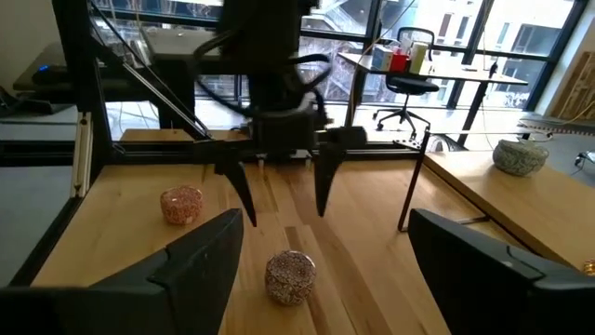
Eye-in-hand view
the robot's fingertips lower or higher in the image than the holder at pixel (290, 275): higher
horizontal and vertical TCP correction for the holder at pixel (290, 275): left by 26 mm, then down by 189 mm
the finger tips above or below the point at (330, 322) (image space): above
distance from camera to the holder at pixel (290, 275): 356 mm
